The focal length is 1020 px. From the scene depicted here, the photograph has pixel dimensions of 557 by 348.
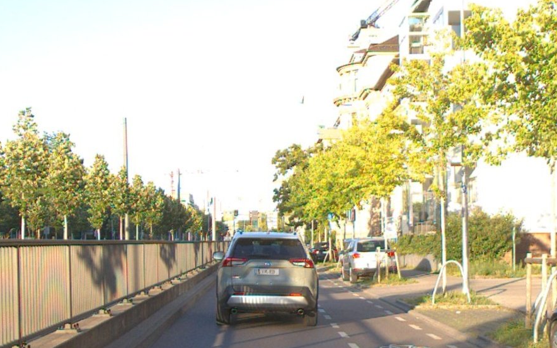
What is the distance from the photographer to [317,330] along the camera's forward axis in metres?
17.4

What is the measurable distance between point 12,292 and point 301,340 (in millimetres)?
7317

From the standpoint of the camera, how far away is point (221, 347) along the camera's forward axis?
1443 centimetres

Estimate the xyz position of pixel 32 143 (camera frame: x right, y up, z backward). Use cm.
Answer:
(-964, 112, -4003)

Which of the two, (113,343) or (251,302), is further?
(251,302)

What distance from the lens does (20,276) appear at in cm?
906

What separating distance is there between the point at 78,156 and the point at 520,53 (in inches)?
1450

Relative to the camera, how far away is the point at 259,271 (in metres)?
17.3

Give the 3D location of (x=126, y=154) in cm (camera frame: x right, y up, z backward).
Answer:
(-1098, 137, -7376)

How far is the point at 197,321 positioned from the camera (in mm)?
19010

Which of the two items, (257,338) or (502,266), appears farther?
(502,266)

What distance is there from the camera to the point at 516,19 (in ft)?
52.2

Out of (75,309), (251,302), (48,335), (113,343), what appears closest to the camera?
(48,335)

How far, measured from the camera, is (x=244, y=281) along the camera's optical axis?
17244mm

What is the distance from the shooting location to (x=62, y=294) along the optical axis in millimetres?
11070

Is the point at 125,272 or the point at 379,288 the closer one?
the point at 125,272

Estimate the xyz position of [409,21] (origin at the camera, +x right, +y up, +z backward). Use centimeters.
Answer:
(692, 764, -5423)

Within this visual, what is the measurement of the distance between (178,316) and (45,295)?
9.17m

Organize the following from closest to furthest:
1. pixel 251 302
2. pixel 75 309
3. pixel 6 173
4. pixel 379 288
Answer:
1. pixel 75 309
2. pixel 251 302
3. pixel 379 288
4. pixel 6 173

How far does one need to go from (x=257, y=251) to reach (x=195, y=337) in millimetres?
2306

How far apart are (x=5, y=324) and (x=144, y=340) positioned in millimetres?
5383

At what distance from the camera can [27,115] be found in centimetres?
4003

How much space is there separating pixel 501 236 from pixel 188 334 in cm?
2414
